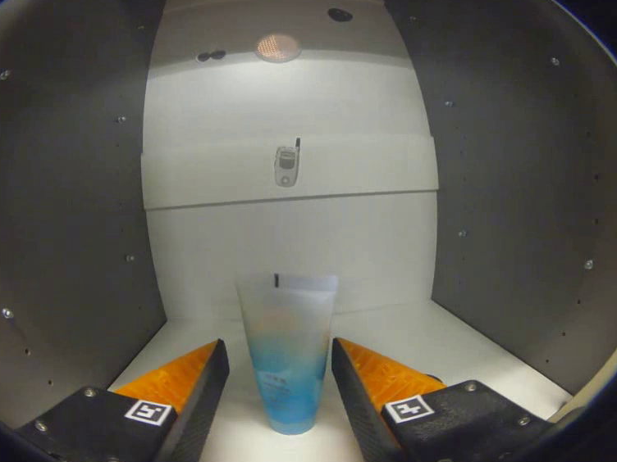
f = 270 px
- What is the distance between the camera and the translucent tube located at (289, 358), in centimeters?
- 10.2 centimeters or so.
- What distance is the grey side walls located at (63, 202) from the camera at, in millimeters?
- About 128 millimeters.
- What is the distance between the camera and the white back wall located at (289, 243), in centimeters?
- 27.9 centimeters from the camera.
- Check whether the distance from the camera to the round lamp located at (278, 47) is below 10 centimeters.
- no
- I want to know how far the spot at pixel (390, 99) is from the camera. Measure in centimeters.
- Estimated at 27.7 centimeters.
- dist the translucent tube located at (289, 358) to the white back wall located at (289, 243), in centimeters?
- Close to 18.3 centimeters.
